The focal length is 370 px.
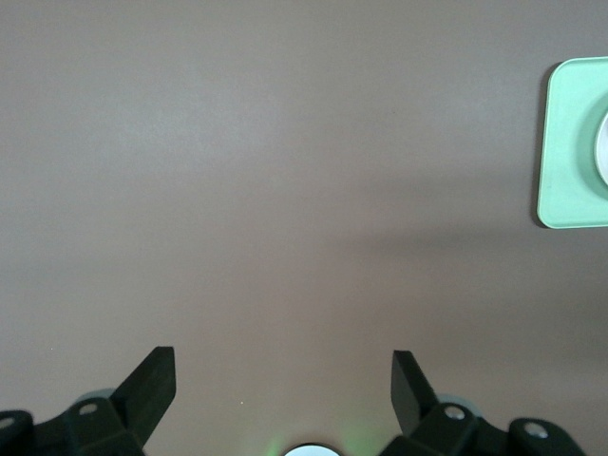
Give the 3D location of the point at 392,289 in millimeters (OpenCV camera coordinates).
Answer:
(152, 101, 652)

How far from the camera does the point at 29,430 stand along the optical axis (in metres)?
0.100

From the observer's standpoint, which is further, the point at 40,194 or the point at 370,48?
the point at 40,194

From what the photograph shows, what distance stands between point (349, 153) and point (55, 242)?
1.753 feet

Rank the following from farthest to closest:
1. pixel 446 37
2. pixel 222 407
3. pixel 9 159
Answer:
pixel 222 407, pixel 9 159, pixel 446 37

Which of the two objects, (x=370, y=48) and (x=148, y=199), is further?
(x=148, y=199)

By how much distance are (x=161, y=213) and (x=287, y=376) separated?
37.7 cm

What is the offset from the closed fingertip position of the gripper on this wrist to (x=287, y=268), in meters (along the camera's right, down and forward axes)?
(-0.024, 0.001, 0.483)

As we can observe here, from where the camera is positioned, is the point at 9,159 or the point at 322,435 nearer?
the point at 9,159

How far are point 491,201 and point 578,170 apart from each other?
0.145 metres

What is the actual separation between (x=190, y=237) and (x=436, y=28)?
0.520 metres

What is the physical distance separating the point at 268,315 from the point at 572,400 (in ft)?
1.965

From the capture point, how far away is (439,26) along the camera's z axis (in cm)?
55.9

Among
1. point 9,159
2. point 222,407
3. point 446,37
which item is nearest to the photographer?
point 446,37

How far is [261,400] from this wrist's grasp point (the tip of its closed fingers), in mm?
608

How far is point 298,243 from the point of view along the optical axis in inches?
25.10

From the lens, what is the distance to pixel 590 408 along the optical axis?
27.43 inches

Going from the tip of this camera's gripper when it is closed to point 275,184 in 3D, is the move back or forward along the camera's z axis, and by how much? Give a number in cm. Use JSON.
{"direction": "forward", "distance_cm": 45.2}

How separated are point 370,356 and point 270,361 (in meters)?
0.188

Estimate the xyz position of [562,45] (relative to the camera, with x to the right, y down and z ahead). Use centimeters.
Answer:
(39.4, -28.8, 56.3)

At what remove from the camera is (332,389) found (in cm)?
69.9

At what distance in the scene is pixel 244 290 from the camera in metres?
0.658

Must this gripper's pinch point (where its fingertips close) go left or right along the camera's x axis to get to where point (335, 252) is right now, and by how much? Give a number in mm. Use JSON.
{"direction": "right", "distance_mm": 60}

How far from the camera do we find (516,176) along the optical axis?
60.7 centimetres

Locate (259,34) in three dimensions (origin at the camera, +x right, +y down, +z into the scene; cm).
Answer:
(-7.3, -30.5, 56.6)

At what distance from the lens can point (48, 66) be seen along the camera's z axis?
1.901ft

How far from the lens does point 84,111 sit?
0.594 m
